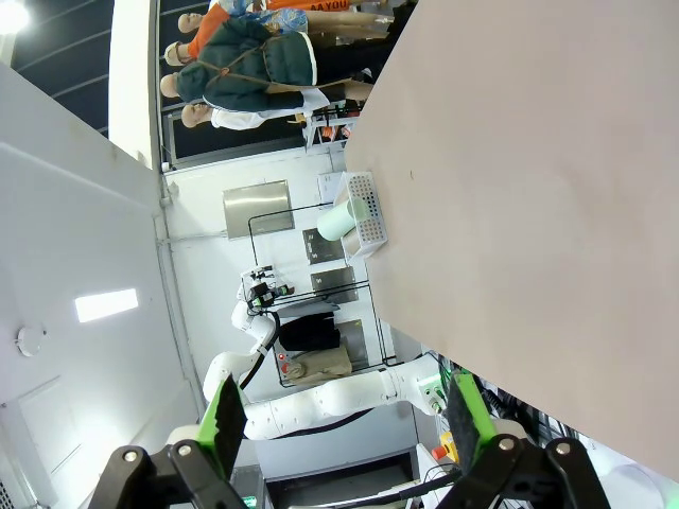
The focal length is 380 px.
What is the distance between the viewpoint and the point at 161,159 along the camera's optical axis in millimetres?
4071

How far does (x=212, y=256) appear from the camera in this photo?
13.579ft

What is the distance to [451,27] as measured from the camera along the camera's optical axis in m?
0.429

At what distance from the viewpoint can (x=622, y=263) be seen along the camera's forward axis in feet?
0.857

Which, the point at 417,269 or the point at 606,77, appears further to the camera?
the point at 417,269

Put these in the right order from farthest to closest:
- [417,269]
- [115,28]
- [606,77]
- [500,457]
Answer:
1. [115,28]
2. [417,269]
3. [606,77]
4. [500,457]

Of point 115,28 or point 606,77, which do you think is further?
point 115,28

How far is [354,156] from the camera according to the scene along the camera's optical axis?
114.9cm

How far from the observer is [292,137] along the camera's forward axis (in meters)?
4.276

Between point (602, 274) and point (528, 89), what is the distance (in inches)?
7.64

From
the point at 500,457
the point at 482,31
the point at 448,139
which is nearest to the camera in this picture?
the point at 500,457

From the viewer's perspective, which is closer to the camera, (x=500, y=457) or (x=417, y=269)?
(x=500, y=457)

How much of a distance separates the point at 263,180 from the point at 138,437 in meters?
2.958

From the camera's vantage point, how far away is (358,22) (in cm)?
207.5

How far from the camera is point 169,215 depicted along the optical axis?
4.082 meters

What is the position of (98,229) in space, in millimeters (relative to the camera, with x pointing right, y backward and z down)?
(-1926, -2626, -303)

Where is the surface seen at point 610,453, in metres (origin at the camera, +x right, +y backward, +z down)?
(0.410, -0.436, 0.283)

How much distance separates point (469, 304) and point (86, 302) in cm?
262.4

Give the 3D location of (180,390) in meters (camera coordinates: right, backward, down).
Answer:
(-1.681, -3.663, 1.286)

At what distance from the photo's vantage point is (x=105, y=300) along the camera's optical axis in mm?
2569

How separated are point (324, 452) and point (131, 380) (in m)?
2.428

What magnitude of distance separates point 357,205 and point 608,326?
2.340ft

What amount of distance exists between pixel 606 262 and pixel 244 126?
2.373 m
